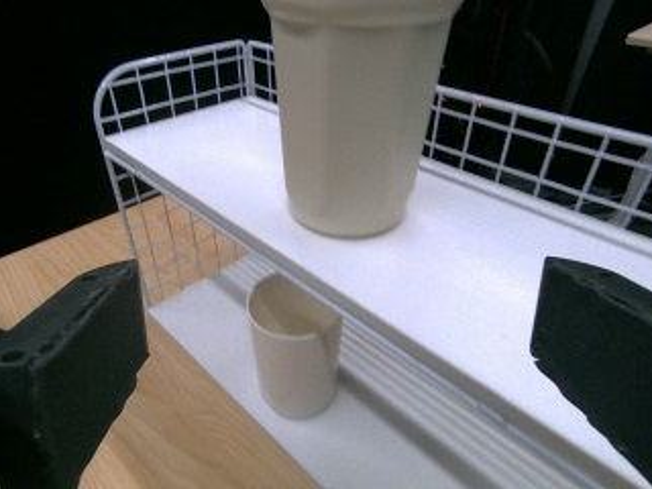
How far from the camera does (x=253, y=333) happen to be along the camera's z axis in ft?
1.032

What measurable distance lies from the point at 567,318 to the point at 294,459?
29.5 centimetres

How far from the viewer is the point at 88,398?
0.222 feet

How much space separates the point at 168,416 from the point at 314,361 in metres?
0.152

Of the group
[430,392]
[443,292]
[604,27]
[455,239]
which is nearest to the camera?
[443,292]

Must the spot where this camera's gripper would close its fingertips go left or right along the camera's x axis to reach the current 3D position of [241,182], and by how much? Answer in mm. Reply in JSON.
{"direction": "left", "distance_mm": 58}

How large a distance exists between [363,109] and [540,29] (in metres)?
2.010

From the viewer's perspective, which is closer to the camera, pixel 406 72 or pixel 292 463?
pixel 406 72

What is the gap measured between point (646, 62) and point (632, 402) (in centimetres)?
209.7

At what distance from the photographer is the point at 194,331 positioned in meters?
0.427

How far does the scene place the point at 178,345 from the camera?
1.410 feet

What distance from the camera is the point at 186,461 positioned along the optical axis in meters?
0.339

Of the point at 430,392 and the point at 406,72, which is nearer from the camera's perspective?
the point at 406,72

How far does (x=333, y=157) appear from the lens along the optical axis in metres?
0.209

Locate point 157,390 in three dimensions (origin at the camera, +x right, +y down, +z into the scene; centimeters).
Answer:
(-15.1, 13.1, 38.9)

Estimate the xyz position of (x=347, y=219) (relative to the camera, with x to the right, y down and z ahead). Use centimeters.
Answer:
(1.1, -1.3, 23.0)

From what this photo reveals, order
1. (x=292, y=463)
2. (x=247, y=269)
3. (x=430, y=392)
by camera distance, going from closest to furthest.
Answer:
1. (x=292, y=463)
2. (x=430, y=392)
3. (x=247, y=269)

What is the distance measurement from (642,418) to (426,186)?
0.231 m

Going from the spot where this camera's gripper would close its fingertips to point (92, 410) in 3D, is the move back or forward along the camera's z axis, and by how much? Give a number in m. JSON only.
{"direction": "back", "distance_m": 0.044}

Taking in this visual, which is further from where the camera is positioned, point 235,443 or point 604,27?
point 604,27

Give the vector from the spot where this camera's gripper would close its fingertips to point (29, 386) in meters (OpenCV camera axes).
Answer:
(-0.041, 0.012, -0.057)

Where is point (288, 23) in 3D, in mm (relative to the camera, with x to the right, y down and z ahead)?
(-16, -93, 185)

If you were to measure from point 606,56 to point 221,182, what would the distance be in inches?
78.14

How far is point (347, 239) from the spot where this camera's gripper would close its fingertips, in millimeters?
129

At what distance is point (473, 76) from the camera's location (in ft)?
6.347

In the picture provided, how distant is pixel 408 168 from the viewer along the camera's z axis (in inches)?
8.85

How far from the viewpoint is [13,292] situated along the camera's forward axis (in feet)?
1.594
